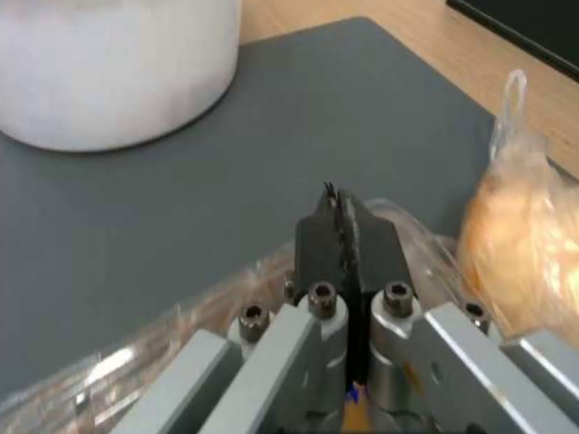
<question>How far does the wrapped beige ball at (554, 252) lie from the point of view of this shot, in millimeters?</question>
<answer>129 mm</answer>
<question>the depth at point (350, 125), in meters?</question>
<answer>0.254 m</answer>
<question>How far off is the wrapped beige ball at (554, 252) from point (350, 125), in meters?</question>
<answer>0.152 m</answer>
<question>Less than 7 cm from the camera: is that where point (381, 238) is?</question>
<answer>no</answer>
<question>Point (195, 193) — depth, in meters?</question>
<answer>0.216 m</answer>
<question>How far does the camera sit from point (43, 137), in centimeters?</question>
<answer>22.2 cm</answer>
